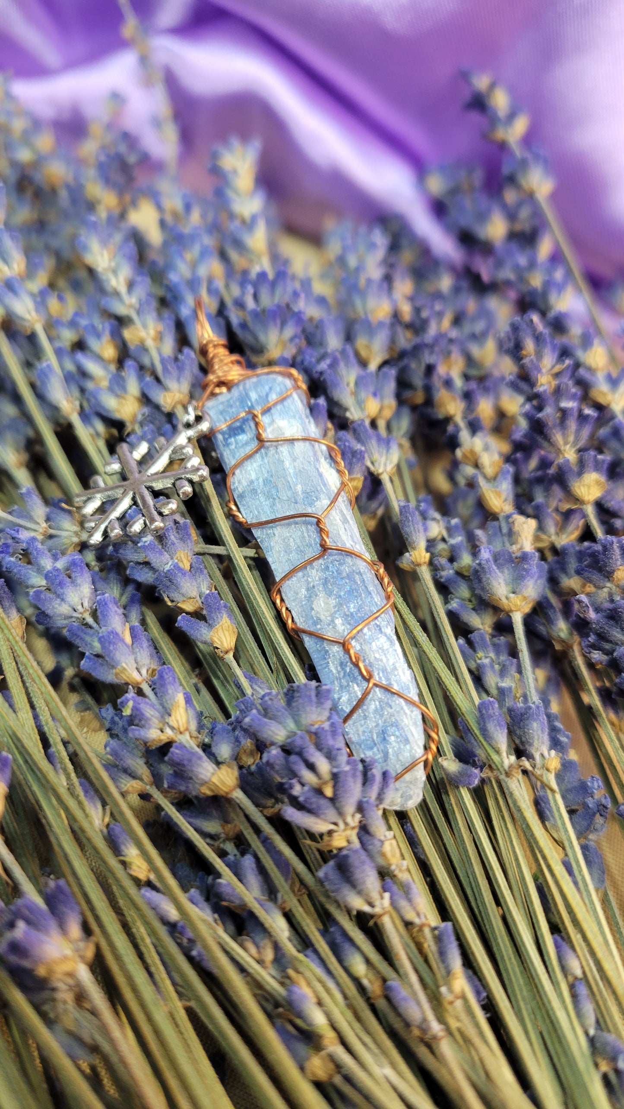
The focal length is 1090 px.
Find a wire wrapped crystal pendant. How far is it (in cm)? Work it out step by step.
Location: (318, 556)
Endpoints: (197, 303), (420, 795)
Size in pixels = √((420 - 197)² + (795 - 303)²) = 540 px
Actual size ≈ 5.4 cm
Distance from the camera = focal length × actual size / size in pixels = 1090 × 5.4 / 540 = 10.9 cm
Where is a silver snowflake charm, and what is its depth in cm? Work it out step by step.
Location: (142, 486)
Endpoints: (84, 529), (209, 426)
Size in pixels = √((209 - 84)² + (529 - 426)²) = 162 px
Actual size ≈ 1.7 cm
Distance from the camera = focal length × actual size / size in pixels = 1090 × 1.7 / 162 = 11.4 cm
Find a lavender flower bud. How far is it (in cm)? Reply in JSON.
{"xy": [412, 536], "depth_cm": 11.3}
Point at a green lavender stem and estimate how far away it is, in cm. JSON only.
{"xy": [524, 657], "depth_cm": 10.6}
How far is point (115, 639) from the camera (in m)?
0.098
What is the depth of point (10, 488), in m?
0.128
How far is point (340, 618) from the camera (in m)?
0.106
